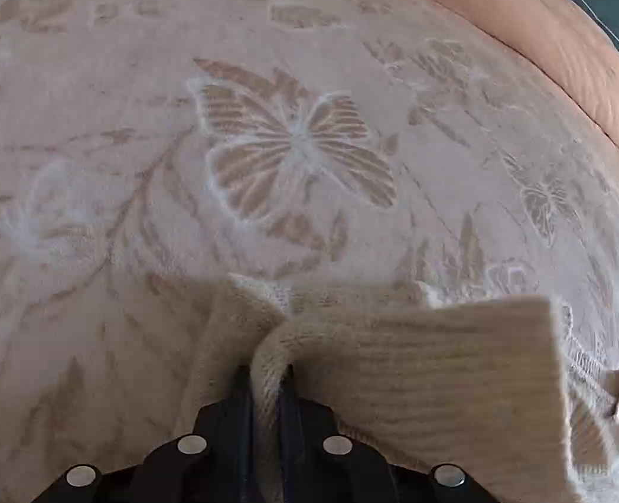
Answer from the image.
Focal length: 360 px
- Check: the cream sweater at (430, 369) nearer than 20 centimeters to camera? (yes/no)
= Yes
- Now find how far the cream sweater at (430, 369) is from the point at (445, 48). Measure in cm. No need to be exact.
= 45
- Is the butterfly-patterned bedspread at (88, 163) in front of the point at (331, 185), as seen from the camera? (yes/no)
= Yes
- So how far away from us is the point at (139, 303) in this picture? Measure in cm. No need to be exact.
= 12
